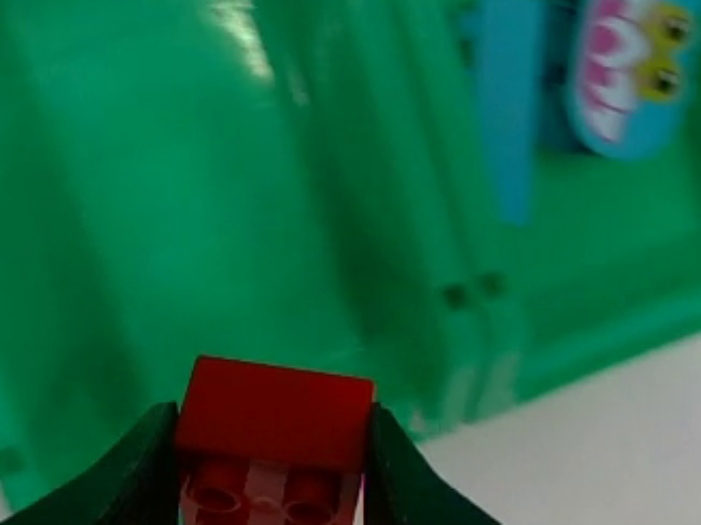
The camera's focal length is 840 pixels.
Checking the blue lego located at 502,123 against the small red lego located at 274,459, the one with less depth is the small red lego.
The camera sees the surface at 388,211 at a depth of 21.4 cm.
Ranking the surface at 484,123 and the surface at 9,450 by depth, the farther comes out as the surface at 484,123.
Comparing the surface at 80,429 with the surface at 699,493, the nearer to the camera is the surface at 80,429.
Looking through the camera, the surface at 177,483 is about 13.2 cm away.
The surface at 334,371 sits 27.9 cm from the camera.
